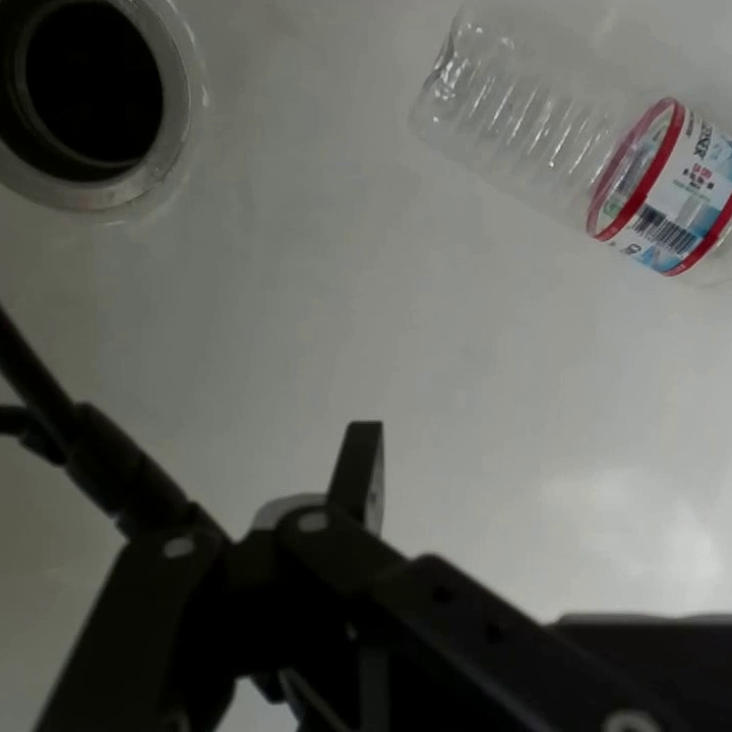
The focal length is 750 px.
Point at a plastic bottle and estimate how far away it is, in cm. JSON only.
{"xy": [584, 143], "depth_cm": 35.7}
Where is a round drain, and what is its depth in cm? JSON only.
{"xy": [60, 69], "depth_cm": 35.1}
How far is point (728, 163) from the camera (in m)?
0.309
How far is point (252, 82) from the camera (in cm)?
34.9
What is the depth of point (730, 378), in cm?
39.9
